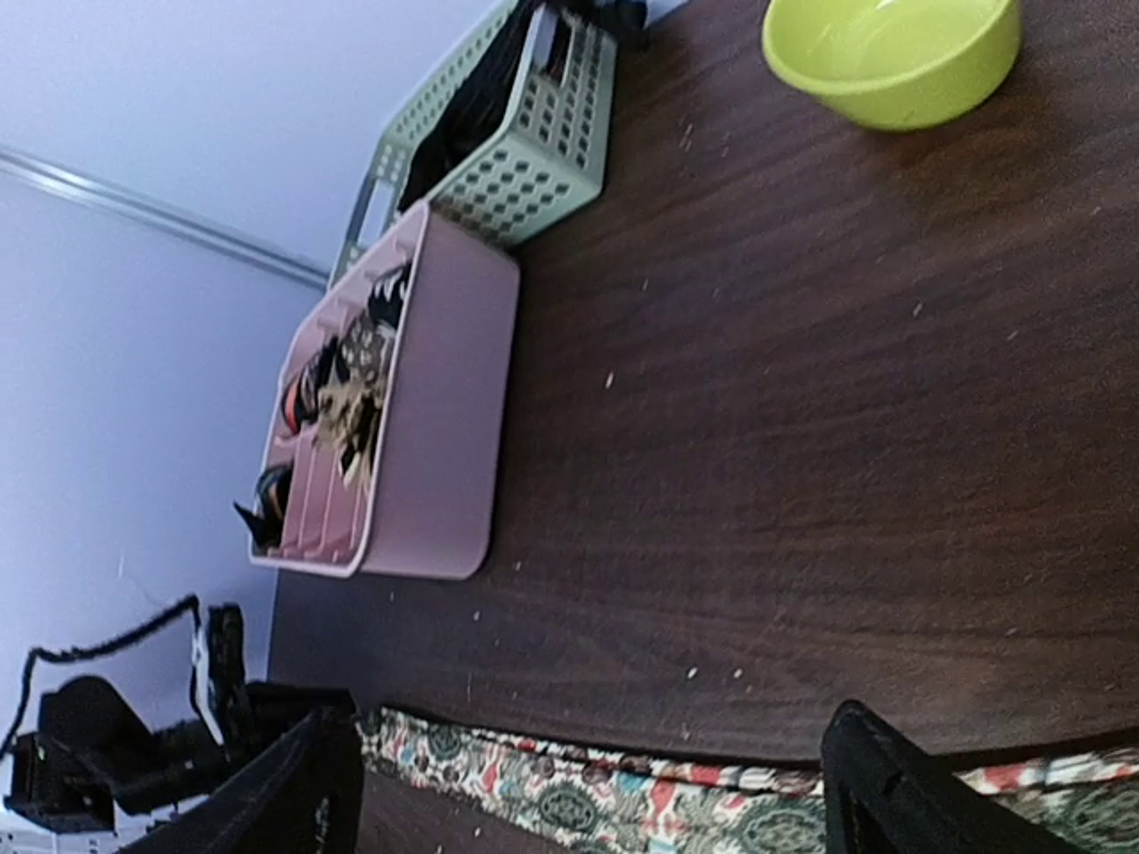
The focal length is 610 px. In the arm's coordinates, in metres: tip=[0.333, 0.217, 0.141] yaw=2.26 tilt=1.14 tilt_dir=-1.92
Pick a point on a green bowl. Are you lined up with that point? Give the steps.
Green bowl: pixel (915, 79)
Going straight down, the gripper lands at: (875, 707)
Offset right in the image ≈ 0.091 m
Offset up in the image ≈ 0.179 m
Image right, in the arm's axes = (cos(yaw), sin(yaw)) = (cos(2.26), sin(2.26)) = (-0.636, 0.772)
Image up, in the arm's axes = (-sin(yaw), cos(yaw)) = (-0.772, -0.636)
Move = offset right * image right + offset up * image up = 0.091 * (-0.636, 0.772) + 0.179 * (-0.772, -0.636) = (-0.196, -0.044) m
Target = tip + move = (0.333, 0.217) + (-0.196, -0.044) = (0.137, 0.173) m
Length of the move = sqrt((-0.196)^2 + (-0.044)^2) = 0.201 m
Lined up (within 0.02 m)? 0.201 >= 0.02, so no
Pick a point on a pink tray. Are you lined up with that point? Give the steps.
Pink tray: pixel (420, 523)
Going straight down, the gripper lands at: (875, 707)
Offset right in the image ≈ -0.200 m
Offset up in the image ≈ 0.105 m
Image right, in the arm's axes = (cos(yaw), sin(yaw)) = (cos(2.26), sin(2.26)) = (-0.636, 0.772)
Image up, in the arm's axes = (-sin(yaw), cos(yaw)) = (-0.772, -0.636)
Move = offset right * image right + offset up * image up = -0.200 * (-0.636, 0.772) + 0.105 * (-0.772, -0.636) = (0.046, -0.221) m
Target = tip + move = (0.333, 0.217) + (0.046, -0.221) = (0.379, -0.004) m
Length of the move = sqrt(0.046^2 + (-0.221)^2) = 0.226 m
Lined up (within 0.02 m)? 0.226 >= 0.02, so no
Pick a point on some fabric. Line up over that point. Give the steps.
Fabric: pixel (598, 801)
Going straight down, the gripper lands at: (875, 707)
Offset right in the image ≈ -0.127 m
Offset up in the image ≈ -0.033 m
Image right, in the arm's axes = (cos(yaw), sin(yaw)) = (cos(2.26), sin(2.26)) = (-0.636, 0.772)
Image up, in the arm's axes = (-sin(yaw), cos(yaw)) = (-0.772, -0.636)
Move = offset right * image right + offset up * image up = -0.127 * (-0.636, 0.772) + (-0.033) * (-0.772, -0.636) = (0.106, -0.077) m
Target = tip + move = (0.333, 0.217) + (0.106, -0.077) = (0.439, 0.140) m
Length of the move = sqrt(0.106^2 + (-0.077)^2) = 0.131 m
Lined up to begin with (within 0.02 m)? 0.131 >= 0.02, so no
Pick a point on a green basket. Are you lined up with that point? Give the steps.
Green basket: pixel (540, 168)
Going straight down, the gripper lands at: (875, 707)
Offset right in the image ≈ -0.103 m
Offset up in the image ≈ 0.296 m
Image right, in the arm's axes = (cos(yaw), sin(yaw)) = (cos(2.26), sin(2.26)) = (-0.636, 0.772)
Image up, in the arm's axes = (-sin(yaw), cos(yaw)) = (-0.772, -0.636)
Move = offset right * image right + offset up * image up = -0.103 * (-0.636, 0.772) + 0.296 * (-0.772, -0.636) = (-0.163, -0.268) m
Target = tip + move = (0.333, 0.217) + (-0.163, -0.268) = (0.170, -0.051) m
Length of the move = sqrt((-0.163)^2 + (-0.268)^2) = 0.314 m
Lined up (within 0.02 m)? 0.314 >= 0.02, so no
